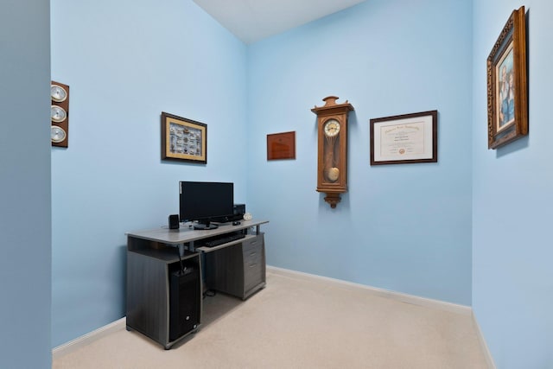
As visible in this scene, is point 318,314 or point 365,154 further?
point 365,154

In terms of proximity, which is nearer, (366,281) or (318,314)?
(318,314)

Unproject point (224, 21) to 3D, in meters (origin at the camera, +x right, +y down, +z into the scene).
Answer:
(-0.63, -1.98, 2.93)

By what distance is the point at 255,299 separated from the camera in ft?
8.17

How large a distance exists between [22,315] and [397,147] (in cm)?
274

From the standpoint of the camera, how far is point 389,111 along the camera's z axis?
252 cm

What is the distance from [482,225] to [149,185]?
8.99 ft

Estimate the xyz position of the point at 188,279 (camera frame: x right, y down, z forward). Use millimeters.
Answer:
(-667, 722, 1838)

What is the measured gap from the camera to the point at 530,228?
1044mm

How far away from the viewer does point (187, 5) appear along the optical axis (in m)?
2.55

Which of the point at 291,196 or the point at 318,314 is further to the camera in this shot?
the point at 291,196

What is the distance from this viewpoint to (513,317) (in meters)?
1.20

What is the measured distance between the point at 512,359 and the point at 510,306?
251mm

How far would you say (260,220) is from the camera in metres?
2.89

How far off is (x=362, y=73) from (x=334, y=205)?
1.50 meters

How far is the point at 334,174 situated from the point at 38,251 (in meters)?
2.50

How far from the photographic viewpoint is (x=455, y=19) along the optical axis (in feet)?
7.27

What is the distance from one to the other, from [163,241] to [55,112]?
1110 mm

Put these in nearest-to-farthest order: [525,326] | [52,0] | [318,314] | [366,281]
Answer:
[525,326] → [52,0] → [318,314] → [366,281]

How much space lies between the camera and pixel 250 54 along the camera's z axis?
3.42 meters

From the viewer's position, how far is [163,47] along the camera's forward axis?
233 cm

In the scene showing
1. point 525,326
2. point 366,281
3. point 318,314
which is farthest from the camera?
point 366,281

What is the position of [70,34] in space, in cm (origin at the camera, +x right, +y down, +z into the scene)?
(-144, -104, 169)
